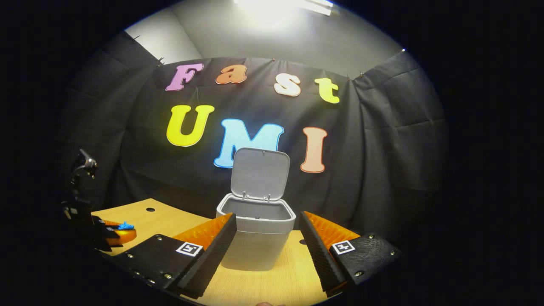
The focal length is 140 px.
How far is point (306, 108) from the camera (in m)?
0.801
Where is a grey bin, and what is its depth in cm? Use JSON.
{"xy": [265, 215], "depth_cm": 48.8}
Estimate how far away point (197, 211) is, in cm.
66.0
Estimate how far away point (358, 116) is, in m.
0.815
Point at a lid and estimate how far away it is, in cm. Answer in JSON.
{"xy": [261, 165], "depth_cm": 47.0}
